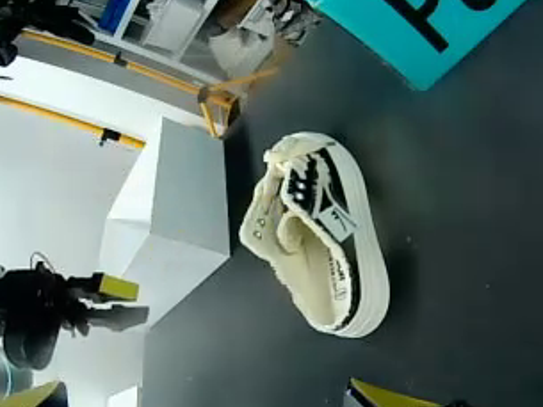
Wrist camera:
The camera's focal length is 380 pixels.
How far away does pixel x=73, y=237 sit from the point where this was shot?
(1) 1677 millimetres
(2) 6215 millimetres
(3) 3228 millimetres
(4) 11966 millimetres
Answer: 1
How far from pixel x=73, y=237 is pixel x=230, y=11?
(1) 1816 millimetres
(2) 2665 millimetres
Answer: 1
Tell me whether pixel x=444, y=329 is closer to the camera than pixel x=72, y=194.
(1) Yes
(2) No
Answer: 1
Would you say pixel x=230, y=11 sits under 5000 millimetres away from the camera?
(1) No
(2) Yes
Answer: 2
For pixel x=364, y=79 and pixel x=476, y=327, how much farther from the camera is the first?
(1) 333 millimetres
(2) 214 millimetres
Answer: 2
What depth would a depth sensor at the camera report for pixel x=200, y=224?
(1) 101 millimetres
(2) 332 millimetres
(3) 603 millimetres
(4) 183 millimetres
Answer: 3
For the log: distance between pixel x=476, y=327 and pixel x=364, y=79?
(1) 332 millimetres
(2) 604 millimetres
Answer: 1
